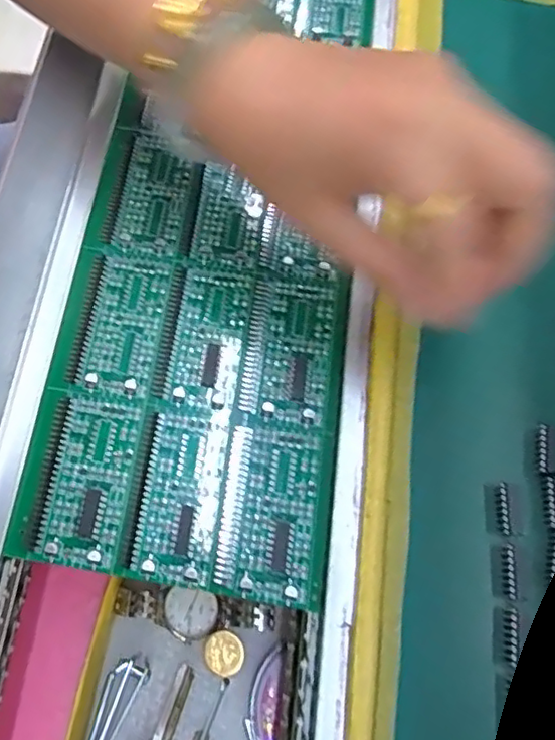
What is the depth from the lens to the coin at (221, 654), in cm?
29.2
